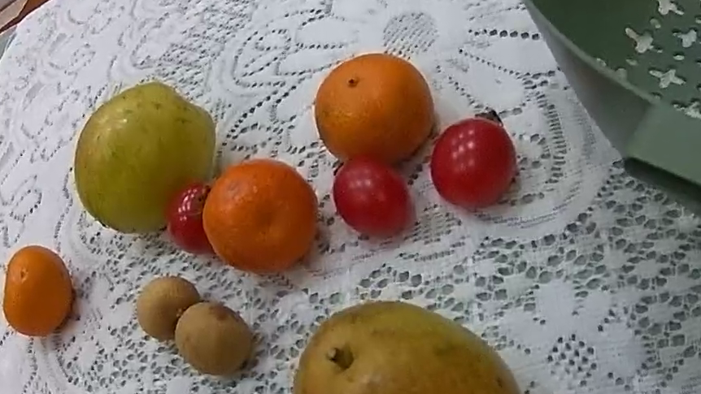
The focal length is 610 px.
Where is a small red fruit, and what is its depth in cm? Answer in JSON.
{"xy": [185, 227], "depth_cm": 24.3}
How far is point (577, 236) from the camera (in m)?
0.206
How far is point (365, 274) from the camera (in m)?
0.229
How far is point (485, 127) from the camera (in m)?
0.209
